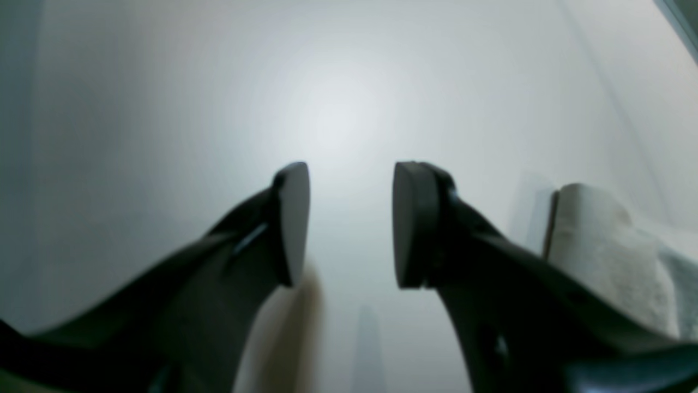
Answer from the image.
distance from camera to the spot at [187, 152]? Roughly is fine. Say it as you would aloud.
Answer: six inches
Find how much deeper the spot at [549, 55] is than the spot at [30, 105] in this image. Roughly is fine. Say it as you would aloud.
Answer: six inches
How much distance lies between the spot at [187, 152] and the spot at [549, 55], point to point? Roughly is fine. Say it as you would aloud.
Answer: thirteen inches
